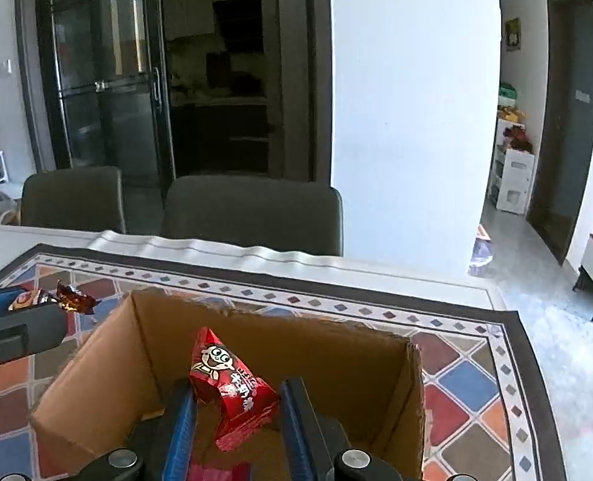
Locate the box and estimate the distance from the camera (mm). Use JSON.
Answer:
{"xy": [408, 404], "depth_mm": 222}

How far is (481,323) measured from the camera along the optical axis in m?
0.505

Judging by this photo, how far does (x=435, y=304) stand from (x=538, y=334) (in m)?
1.513

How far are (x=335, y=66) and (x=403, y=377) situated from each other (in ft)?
3.835

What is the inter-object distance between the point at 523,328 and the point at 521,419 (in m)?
0.182

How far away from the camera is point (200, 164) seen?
3.472 m

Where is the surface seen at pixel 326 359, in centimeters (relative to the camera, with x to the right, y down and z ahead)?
(2.4, 8.7, 26.8)

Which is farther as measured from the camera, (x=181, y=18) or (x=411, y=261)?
(x=181, y=18)

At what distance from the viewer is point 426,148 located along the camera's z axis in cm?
125.0

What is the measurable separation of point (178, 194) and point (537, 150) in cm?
325.1

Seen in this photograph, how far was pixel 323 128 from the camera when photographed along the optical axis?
1.294 meters

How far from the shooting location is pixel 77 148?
169.3 centimetres

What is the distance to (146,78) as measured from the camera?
4.781 ft

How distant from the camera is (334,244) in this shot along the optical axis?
2.264ft

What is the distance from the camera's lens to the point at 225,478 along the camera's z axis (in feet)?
0.833

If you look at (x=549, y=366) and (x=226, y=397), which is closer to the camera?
(x=226, y=397)

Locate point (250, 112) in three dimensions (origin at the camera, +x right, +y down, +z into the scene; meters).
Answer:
(-0.379, -1.147, 3.183)

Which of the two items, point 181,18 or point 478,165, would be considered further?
point 181,18
